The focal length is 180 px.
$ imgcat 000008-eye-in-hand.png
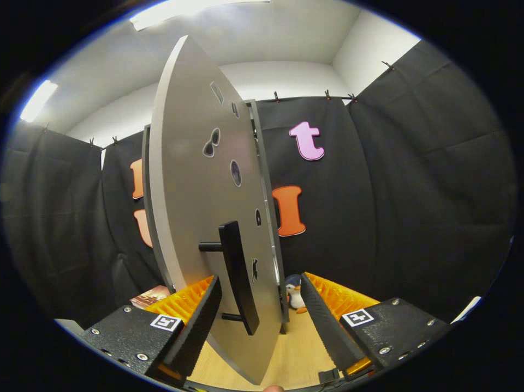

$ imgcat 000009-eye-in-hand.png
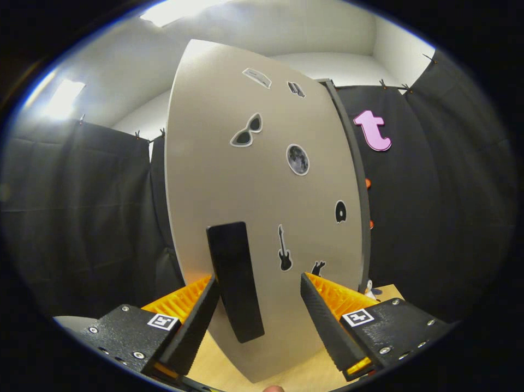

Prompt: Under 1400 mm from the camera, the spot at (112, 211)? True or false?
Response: True.

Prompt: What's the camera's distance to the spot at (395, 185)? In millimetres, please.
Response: 702 mm.

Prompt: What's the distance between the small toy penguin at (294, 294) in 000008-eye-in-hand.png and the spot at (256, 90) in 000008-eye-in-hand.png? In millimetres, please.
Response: Approximately 1498 mm.

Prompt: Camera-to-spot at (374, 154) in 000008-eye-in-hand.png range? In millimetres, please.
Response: Around 848 mm.

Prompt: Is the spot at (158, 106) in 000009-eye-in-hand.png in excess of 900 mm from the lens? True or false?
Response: True.

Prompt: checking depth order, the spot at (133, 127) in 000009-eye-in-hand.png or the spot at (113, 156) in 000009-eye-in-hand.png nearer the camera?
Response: The spot at (113, 156) in 000009-eye-in-hand.png, by the look of it.

